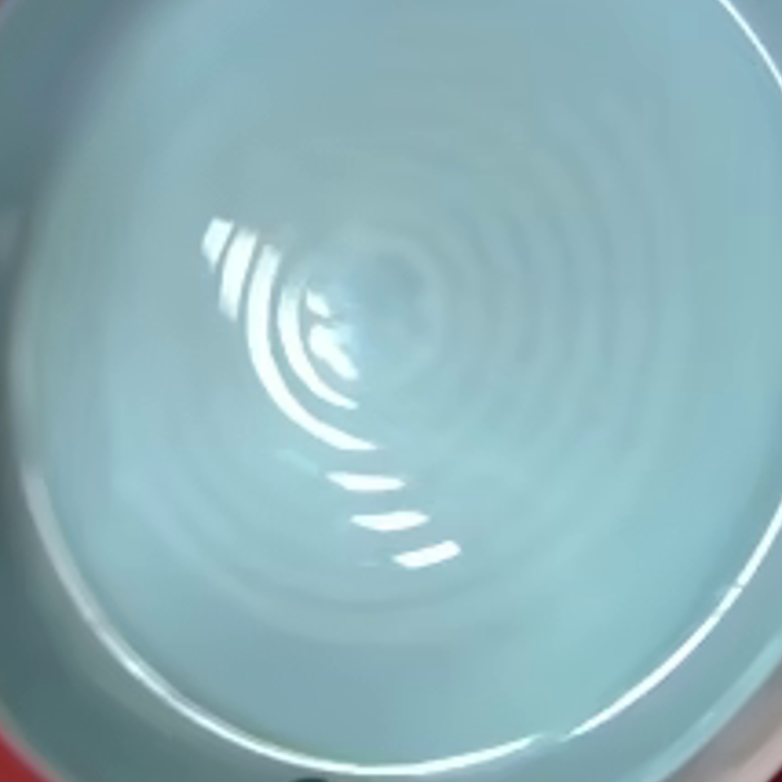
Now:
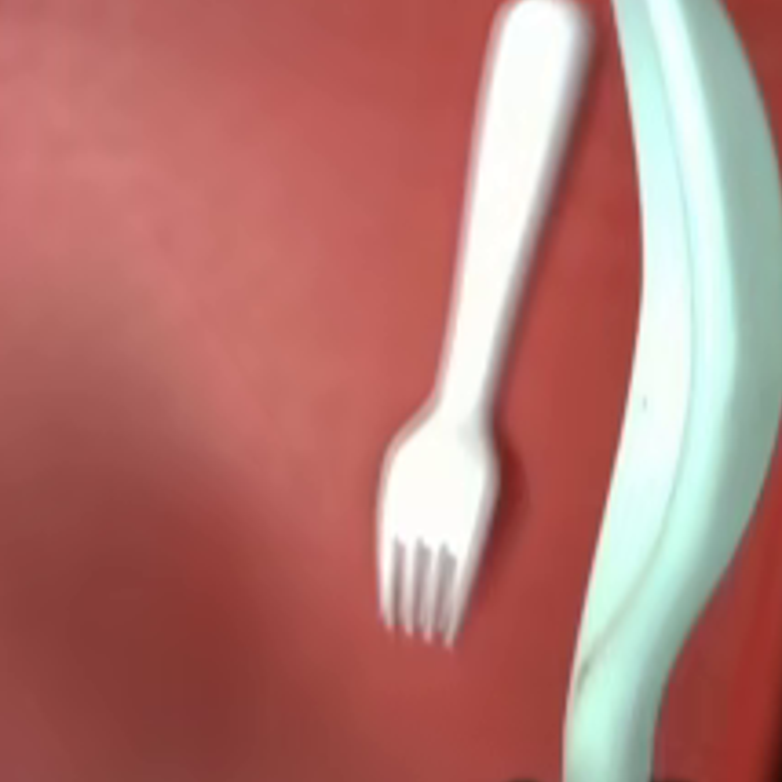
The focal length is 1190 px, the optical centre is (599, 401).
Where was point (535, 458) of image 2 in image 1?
out of view
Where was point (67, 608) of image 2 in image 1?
out of view
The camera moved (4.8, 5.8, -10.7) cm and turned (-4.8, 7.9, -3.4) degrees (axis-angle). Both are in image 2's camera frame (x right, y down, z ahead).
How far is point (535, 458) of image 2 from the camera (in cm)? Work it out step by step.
In image 1: out of view, so can't triangulate
Depth by eye ≈ 28.9 cm
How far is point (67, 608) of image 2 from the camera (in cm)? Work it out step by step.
In image 1: out of view, so can't triangulate
Depth by eye ≈ 30.5 cm
